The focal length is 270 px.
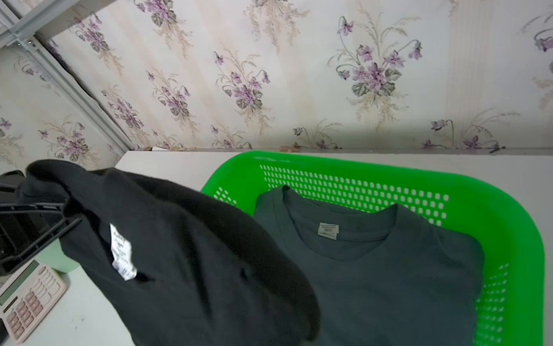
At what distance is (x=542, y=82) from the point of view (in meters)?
0.359

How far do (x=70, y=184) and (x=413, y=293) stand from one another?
1.052 ft

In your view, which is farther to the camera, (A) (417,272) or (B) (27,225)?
(A) (417,272)

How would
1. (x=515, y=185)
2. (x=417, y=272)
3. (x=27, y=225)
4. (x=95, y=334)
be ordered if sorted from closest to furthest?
(x=27, y=225), (x=417, y=272), (x=515, y=185), (x=95, y=334)

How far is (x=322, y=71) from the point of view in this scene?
442 millimetres

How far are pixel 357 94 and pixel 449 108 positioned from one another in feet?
0.416

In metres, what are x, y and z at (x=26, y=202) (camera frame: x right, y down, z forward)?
(-0.190, 0.021, 0.185)

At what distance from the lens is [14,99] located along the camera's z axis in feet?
1.965

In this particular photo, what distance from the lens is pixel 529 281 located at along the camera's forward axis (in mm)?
218

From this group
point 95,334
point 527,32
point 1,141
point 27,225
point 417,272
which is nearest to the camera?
point 27,225

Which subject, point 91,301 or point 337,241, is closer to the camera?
point 337,241

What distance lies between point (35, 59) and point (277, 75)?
631mm

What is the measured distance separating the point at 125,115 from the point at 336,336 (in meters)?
0.751

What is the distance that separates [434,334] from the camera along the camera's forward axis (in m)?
0.262

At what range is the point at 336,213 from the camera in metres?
0.376

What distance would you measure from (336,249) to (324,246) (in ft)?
0.050

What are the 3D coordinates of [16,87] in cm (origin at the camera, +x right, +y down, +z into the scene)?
(-64.8, -19.9, 60.1)

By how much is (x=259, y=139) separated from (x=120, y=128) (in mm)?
508

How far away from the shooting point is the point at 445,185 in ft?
0.947

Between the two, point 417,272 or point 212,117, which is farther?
point 212,117

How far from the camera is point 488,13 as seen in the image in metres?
0.327

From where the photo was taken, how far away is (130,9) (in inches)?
18.82

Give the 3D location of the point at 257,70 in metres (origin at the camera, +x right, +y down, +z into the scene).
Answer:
(-0.036, -0.172, 0.482)
